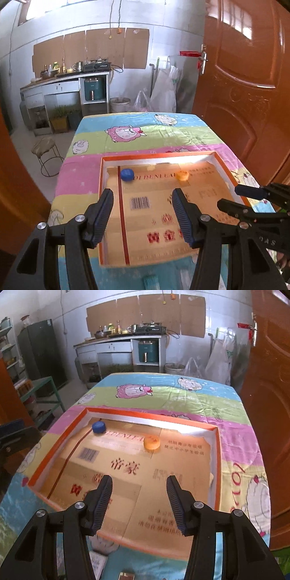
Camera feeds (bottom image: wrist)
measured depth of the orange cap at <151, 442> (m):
0.24
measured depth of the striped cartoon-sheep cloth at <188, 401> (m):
0.36
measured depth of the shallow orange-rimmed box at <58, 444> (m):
0.24
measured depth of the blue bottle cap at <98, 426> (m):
0.28
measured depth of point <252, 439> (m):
0.26
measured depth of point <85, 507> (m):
0.07
